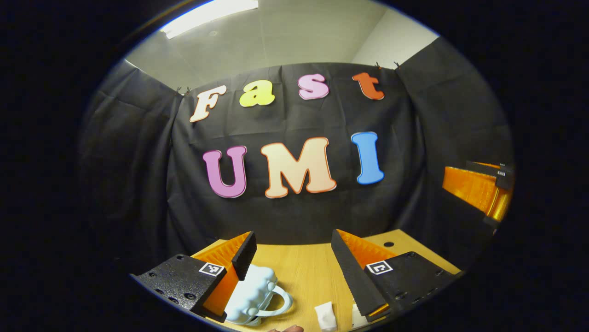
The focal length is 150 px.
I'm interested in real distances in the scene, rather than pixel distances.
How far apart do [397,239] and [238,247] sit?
2.427ft

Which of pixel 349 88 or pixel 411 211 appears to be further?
pixel 349 88

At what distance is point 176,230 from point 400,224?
1521 mm

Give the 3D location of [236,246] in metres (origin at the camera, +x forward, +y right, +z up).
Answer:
(0.101, -0.048, -0.074)

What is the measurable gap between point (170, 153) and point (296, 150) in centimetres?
94.0

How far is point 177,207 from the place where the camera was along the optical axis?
789mm

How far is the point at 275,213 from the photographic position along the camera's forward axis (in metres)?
0.709

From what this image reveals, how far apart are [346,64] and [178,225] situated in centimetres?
190.3

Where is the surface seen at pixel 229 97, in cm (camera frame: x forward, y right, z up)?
(83.1, -43.5, 54.7)

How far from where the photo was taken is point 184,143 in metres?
0.801

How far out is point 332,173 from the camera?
696 mm

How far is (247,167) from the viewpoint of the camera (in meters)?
0.735

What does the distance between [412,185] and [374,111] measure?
21.23 inches

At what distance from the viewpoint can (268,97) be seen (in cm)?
81.6

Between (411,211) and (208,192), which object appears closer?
(411,211)

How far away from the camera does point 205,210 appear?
77.1 centimetres

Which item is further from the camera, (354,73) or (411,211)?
(354,73)

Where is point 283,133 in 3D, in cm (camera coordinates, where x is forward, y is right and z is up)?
(74.5, -5.2, 21.1)

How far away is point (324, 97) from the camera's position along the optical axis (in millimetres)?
776

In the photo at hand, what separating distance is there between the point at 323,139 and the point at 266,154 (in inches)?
11.48

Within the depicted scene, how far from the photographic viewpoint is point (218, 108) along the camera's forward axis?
32.53 inches
